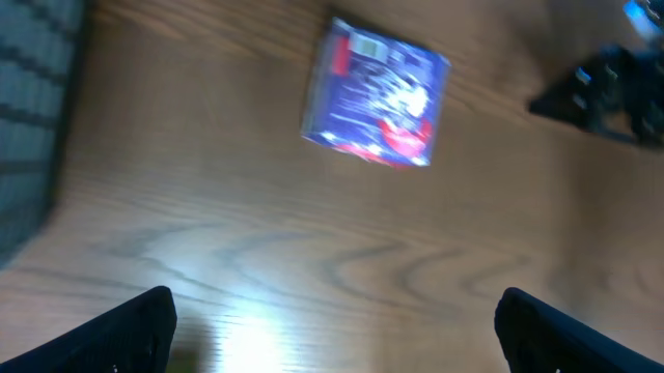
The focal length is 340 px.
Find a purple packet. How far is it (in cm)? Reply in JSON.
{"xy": [379, 79], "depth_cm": 33.6}
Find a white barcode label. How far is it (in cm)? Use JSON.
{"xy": [367, 47], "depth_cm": 33.4}
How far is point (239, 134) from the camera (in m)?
0.359
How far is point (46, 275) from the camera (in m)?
0.318
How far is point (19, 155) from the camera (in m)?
0.237
